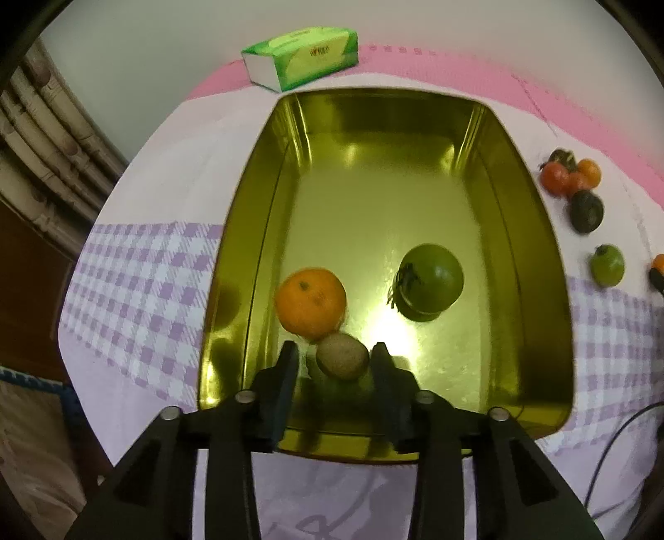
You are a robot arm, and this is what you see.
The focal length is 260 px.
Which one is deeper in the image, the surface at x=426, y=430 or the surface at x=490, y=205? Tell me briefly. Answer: My answer is the surface at x=490, y=205.
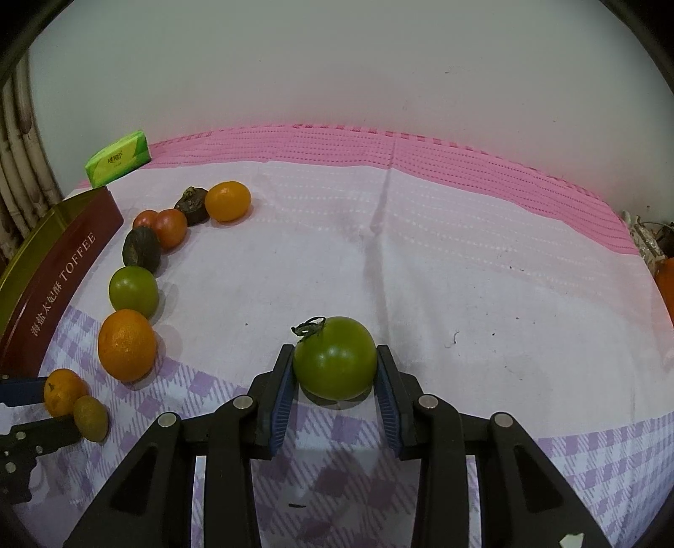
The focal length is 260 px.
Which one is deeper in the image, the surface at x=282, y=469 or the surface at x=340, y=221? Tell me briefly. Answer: My answer is the surface at x=340, y=221.
